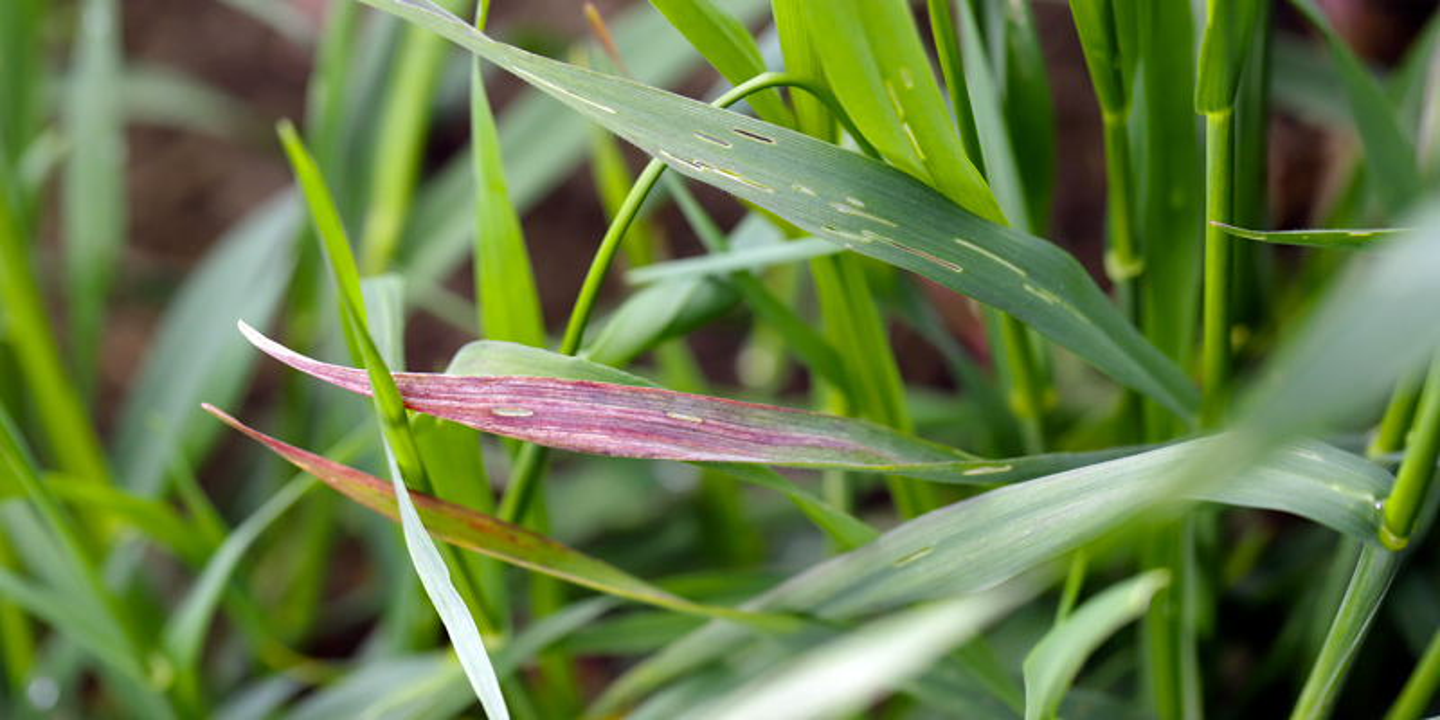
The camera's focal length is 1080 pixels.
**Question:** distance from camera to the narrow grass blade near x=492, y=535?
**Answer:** about 158 mm

